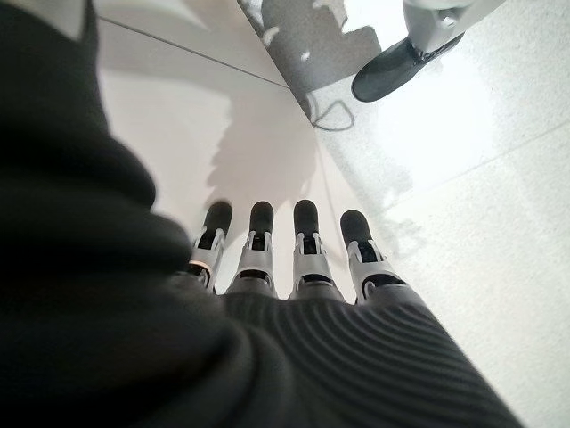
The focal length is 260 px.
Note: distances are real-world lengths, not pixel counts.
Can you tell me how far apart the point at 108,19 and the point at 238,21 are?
1.008 ft

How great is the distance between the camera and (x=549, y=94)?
41.4 centimetres

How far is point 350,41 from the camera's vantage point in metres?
0.475

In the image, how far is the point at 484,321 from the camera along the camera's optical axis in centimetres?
54.1

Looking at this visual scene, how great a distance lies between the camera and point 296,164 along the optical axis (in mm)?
304

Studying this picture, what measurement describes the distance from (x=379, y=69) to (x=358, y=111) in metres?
0.077

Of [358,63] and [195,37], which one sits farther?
[358,63]

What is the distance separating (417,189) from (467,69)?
214 mm

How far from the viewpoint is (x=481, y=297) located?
0.534 metres

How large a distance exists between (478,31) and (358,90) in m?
0.197

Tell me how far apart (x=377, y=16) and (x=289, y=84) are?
179 mm

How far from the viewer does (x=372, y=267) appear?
0.093 meters

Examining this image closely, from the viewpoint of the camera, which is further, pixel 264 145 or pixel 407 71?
pixel 407 71

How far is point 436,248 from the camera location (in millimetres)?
540

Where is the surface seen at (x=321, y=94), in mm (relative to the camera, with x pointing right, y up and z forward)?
(113, 238, 519)

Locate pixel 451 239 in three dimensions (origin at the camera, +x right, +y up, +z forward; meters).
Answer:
(0.372, -0.045, 0.528)

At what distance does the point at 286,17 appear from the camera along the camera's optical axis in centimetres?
47.8

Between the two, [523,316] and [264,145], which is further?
[523,316]

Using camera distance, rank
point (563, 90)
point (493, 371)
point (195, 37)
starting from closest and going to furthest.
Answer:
point (195, 37) < point (563, 90) < point (493, 371)

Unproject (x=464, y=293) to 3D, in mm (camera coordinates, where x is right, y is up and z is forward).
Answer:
(410, -157, 542)

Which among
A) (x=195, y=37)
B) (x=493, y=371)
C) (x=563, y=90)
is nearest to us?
(x=195, y=37)

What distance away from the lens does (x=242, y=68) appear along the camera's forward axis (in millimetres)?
307

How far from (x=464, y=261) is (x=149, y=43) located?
24.67 inches
